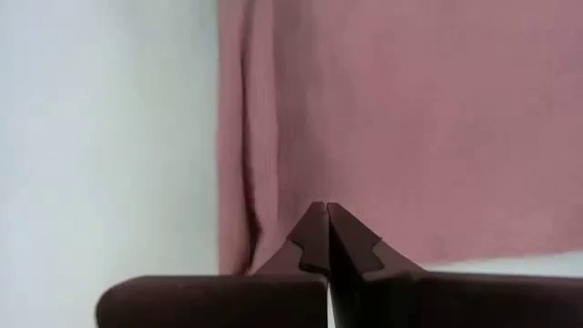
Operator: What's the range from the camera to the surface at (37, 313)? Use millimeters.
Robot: 209 mm
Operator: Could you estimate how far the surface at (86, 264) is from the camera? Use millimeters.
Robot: 212 mm
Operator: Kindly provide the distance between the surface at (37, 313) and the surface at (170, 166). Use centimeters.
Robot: 14.1 cm
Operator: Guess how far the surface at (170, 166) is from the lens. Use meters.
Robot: 0.217 m
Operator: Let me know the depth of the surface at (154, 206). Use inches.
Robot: 8.5 in
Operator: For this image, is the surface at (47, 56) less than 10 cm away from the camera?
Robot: No
